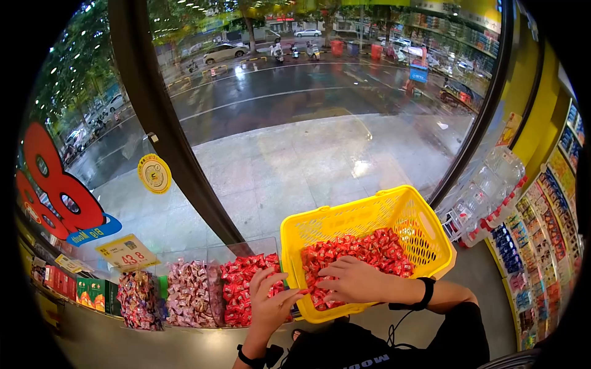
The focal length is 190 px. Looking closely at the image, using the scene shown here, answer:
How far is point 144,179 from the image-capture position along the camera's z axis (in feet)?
0.948

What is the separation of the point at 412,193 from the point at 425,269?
26.7 cm

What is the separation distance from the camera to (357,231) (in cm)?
70.0

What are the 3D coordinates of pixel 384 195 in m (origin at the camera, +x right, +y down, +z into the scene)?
(0.266, 0.012, 0.575)

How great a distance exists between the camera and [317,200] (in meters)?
2.058

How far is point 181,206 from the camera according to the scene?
2244 millimetres

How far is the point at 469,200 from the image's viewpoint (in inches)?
45.78

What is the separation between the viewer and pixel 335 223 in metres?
0.607

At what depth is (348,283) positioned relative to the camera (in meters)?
0.317

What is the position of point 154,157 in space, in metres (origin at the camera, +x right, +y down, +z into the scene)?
(-0.283, -0.064, 0.275)

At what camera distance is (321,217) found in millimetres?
563

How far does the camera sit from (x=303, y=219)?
21.50 inches

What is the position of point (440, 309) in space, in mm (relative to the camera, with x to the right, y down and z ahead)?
(302, 258, 268)
